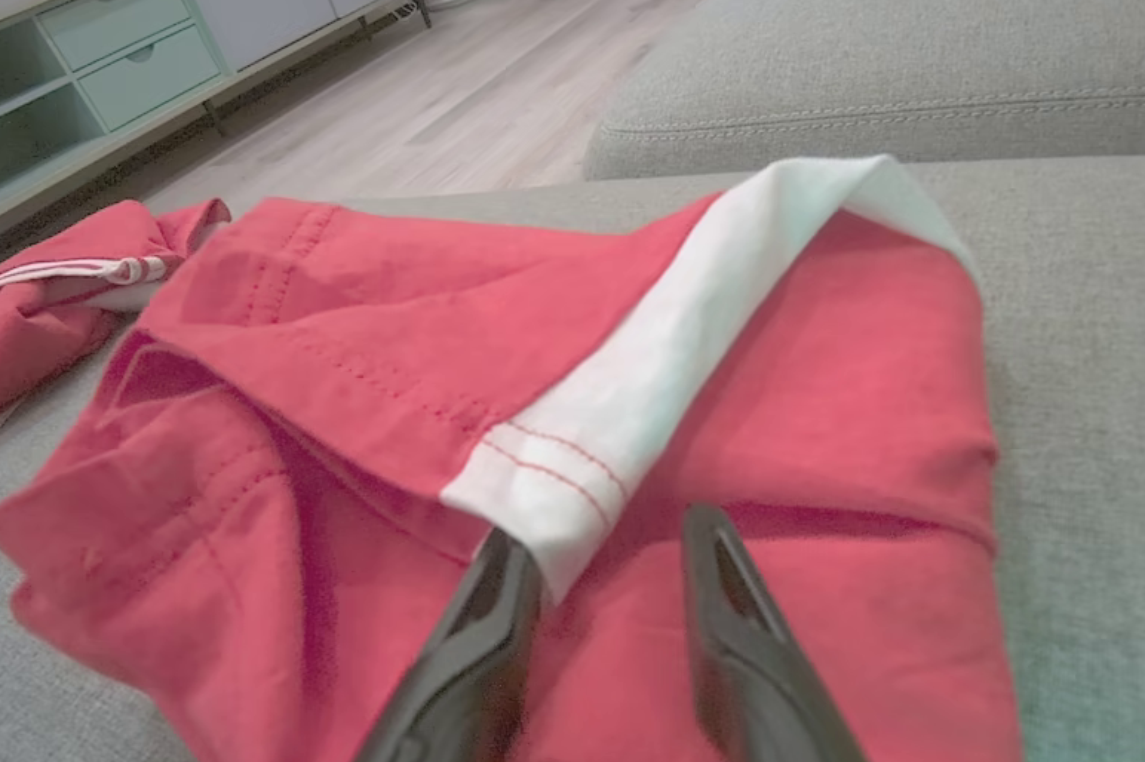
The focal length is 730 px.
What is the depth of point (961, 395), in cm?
11.6
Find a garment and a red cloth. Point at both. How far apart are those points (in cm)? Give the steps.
Garment: at (393, 381), depth ≈ 11.9 cm
Red cloth: at (17, 329), depth ≈ 26.9 cm
Gap across the image ≈ 19.0 cm
Depth gap = 26.9 - 11.9 = 15.0 cm
Distance = √(gap across the image² + depth gap²) = √(19.0² + 15.0²) = 24.2 cm
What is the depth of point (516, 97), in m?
1.799
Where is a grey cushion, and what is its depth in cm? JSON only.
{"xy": [966, 18], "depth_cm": 41.1}
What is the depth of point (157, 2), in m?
1.900
